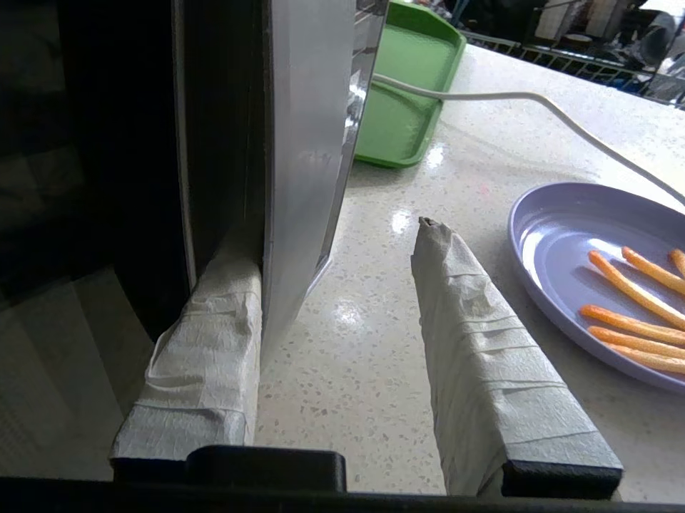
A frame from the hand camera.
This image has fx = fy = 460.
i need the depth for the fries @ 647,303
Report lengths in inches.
13.5 in

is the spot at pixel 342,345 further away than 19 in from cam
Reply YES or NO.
NO

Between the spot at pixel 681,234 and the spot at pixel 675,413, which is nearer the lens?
The spot at pixel 675,413

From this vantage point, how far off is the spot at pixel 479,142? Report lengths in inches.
18.4 in

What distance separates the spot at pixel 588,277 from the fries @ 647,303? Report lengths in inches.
1.6 in

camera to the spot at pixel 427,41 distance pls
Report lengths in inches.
24.6 in

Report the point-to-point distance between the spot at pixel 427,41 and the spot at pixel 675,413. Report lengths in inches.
20.2 in

